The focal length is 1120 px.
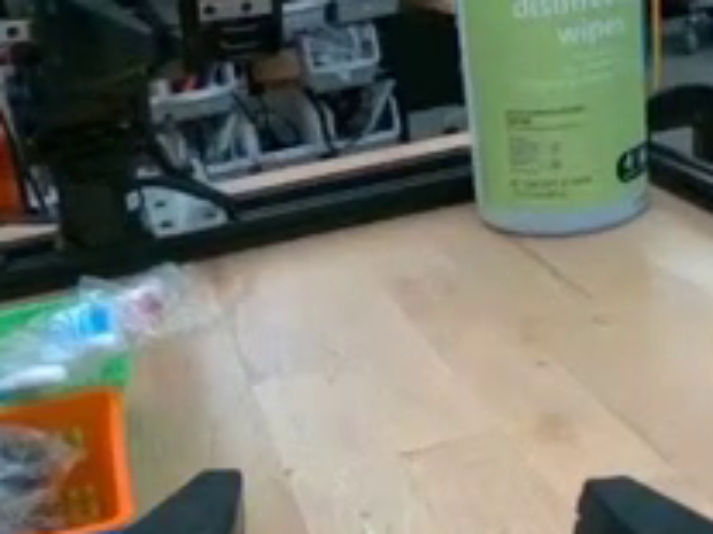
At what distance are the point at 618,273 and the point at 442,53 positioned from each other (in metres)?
3.077

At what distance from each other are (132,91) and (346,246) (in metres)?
0.165

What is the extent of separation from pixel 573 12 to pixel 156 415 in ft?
1.044

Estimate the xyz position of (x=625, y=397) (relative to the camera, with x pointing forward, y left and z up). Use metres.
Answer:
(0.479, -0.113, -0.056)

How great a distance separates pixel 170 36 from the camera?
567 millimetres

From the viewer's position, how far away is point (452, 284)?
63.3cm

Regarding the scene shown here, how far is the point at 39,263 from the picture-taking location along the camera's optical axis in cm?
71.5

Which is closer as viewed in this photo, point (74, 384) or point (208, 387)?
point (74, 384)

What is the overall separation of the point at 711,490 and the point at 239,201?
1.474 ft

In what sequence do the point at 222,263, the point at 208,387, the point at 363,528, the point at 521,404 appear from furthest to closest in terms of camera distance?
the point at 222,263 > the point at 208,387 > the point at 521,404 > the point at 363,528

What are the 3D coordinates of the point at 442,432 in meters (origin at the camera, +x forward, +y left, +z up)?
(0.475, -0.036, -0.071)

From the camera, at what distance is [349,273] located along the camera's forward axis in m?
0.670

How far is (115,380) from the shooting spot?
1.447ft

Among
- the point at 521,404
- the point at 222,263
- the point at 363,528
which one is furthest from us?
the point at 222,263

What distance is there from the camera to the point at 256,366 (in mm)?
564

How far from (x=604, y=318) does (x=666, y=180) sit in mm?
206

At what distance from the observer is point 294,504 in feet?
1.425

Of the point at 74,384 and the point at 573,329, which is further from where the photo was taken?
the point at 573,329

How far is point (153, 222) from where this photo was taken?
0.746m

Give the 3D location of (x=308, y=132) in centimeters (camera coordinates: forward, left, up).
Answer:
(243.5, 10.9, 28.8)

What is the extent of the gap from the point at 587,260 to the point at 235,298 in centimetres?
20.4

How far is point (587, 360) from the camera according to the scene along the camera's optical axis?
1.705 feet
